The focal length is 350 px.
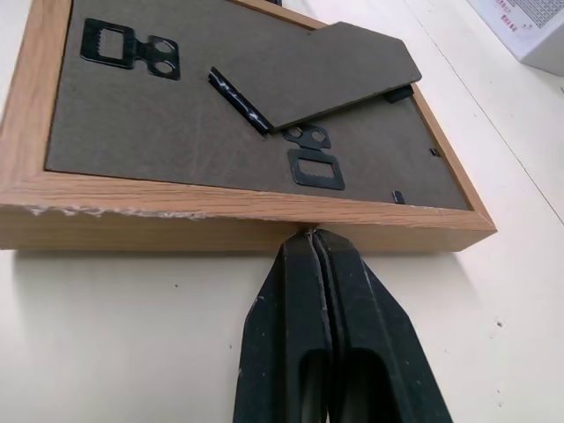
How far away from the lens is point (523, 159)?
0.27 metres

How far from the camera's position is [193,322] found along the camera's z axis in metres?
0.10

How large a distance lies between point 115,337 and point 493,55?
46.9cm

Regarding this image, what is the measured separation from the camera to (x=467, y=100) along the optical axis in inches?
11.39

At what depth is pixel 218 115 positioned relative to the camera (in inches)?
4.34

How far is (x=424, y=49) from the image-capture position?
0.30 m

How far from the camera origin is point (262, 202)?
95mm

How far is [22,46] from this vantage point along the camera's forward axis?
8.5 cm

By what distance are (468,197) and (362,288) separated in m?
0.10

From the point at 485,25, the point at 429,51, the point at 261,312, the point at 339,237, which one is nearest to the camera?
the point at 261,312

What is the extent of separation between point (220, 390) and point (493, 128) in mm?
291

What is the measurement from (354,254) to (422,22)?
35.4 cm

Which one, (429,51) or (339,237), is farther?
(429,51)

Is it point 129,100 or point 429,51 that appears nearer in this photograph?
point 129,100

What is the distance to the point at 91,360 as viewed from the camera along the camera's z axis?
87 mm

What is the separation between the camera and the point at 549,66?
1.426ft

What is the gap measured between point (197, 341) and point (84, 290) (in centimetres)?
3.5

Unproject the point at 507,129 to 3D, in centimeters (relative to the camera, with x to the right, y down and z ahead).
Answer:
(19.5, -7.0, 29.2)

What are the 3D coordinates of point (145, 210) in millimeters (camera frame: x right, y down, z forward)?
(-31, 0, 80)

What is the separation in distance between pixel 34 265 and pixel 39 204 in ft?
0.11

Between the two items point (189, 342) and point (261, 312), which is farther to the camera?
point (189, 342)

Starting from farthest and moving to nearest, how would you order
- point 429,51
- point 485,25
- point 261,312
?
point 485,25 > point 429,51 > point 261,312

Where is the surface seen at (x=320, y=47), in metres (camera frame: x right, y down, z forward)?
(0.018, -0.072, 0.151)
